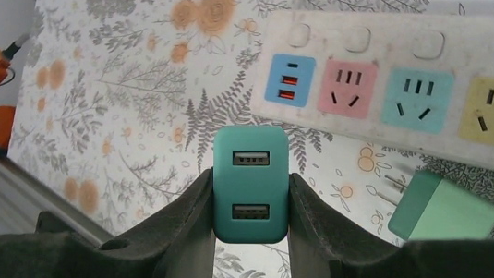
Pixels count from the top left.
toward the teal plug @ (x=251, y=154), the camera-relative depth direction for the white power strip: closer
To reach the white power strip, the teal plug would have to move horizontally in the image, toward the right.
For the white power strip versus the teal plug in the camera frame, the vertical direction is up.
